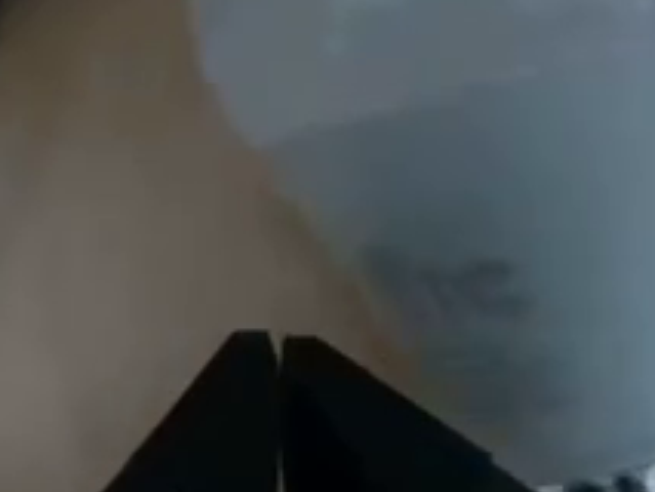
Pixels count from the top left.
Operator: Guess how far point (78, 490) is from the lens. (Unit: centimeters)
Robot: 13.2 centimeters.
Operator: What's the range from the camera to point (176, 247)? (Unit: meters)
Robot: 0.139 meters.
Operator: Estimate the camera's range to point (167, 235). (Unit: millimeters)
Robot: 139 millimeters.
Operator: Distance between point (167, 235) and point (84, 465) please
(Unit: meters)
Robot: 0.034 meters.
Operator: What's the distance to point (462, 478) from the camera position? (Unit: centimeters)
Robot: 7.5 centimeters.
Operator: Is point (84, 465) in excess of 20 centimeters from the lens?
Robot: Nope.
